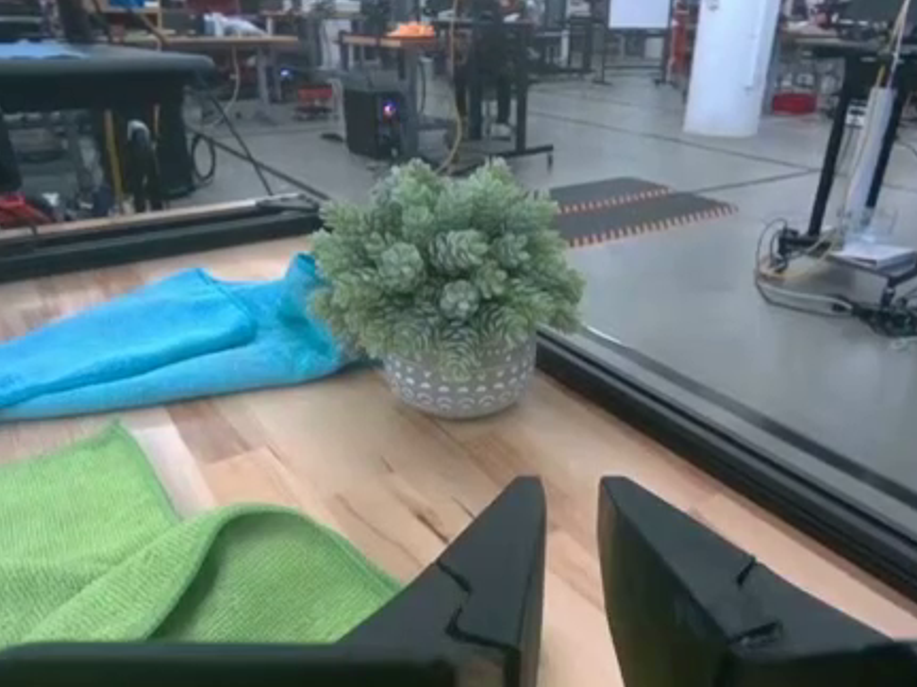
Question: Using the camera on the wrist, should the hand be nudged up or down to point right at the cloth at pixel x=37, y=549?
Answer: Down

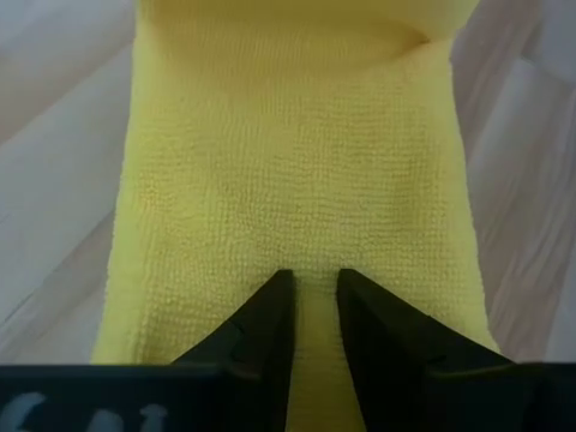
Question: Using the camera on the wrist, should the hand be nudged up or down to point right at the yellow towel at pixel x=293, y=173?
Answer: Up

